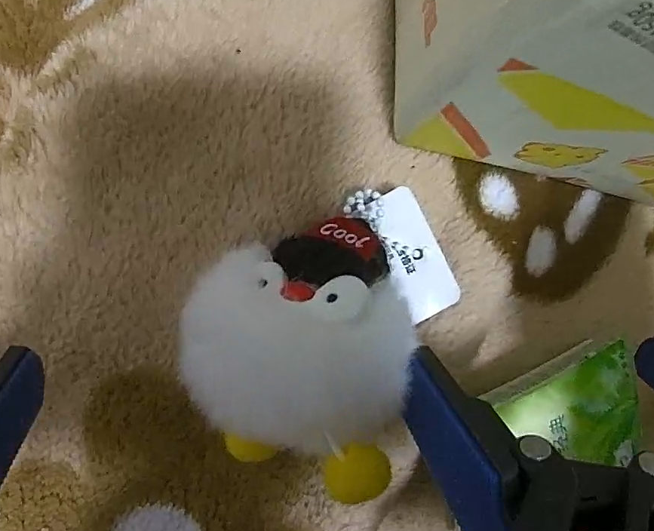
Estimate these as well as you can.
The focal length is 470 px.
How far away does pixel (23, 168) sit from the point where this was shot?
Approximately 119 mm.
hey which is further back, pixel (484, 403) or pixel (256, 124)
Pixel (256, 124).
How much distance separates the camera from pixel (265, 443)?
Approximately 109 mm.
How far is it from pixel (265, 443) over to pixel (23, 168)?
Approximately 108 mm.
